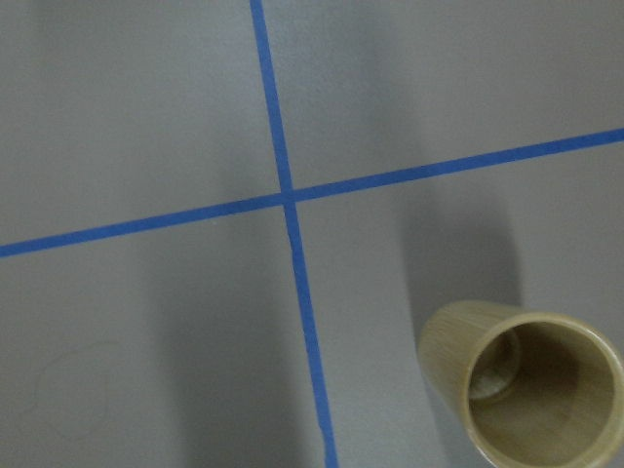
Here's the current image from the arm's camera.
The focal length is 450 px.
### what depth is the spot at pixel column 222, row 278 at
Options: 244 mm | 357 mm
357 mm

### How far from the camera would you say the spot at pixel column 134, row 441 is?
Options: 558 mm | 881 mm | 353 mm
353 mm

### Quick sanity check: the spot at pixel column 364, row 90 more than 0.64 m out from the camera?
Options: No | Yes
No

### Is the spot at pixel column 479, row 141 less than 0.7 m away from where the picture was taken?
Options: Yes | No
Yes

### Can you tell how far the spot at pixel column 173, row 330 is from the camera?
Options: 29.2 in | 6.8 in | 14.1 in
14.1 in

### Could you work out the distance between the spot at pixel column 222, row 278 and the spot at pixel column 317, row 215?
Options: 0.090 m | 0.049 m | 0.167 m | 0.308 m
0.090 m

